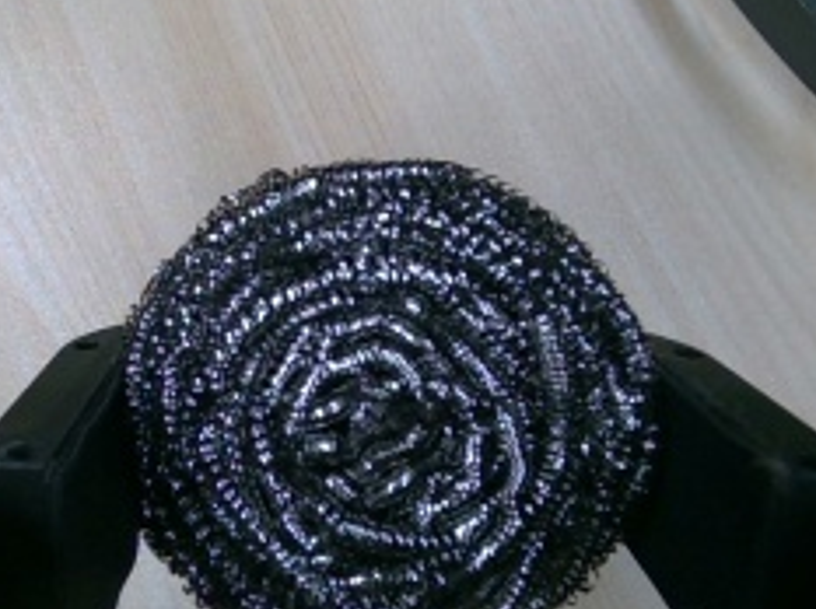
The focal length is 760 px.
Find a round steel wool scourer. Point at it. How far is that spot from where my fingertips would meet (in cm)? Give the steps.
Where the fingertips would meet: pixel (360, 362), depth ≈ 11.2 cm
Round steel wool scourer: pixel (390, 358), depth ≈ 6.9 cm
Forward = object depth - fingertip depth = 6.9 - 11.2 = -4.3 cm
Right of the fingertips ≈ -0.1 cm
Down from the fingertips ≈ -0.3 cm
Straight-line distance = sqrt(forward^2 + right^2 + down^2) = sqrt((-4.3)^2 + (-0.1)^2 + (-0.3)^2) = 4.3 cm
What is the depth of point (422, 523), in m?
0.068
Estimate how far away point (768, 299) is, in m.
0.155
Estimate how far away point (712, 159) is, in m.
0.157
